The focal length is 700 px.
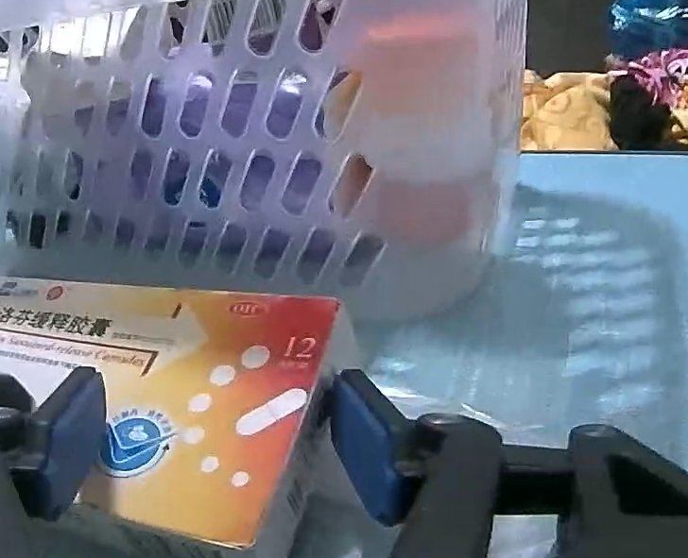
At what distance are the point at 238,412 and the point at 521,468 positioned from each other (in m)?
0.058

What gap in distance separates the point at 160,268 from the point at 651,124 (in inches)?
37.62

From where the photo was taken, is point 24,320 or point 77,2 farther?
point 77,2

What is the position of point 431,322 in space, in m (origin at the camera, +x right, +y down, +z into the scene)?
(0.030, 0.015, 0.241)

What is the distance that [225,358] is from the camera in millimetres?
137

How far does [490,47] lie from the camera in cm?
20.2

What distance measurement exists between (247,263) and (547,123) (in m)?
0.918

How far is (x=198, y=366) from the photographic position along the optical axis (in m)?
0.137

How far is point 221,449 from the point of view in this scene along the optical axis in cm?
12.2

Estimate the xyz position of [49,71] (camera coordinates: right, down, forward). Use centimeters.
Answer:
(-10.7, -7.6, 23.5)

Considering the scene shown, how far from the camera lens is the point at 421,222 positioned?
0.228 metres

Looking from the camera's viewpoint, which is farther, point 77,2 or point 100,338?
point 77,2

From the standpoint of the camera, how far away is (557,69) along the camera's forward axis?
2.526 m

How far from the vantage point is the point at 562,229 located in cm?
28.8

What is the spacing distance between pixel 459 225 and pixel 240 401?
0.125 meters

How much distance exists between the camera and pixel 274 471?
0.118 m

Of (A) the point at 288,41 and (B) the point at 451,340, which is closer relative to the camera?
(A) the point at 288,41
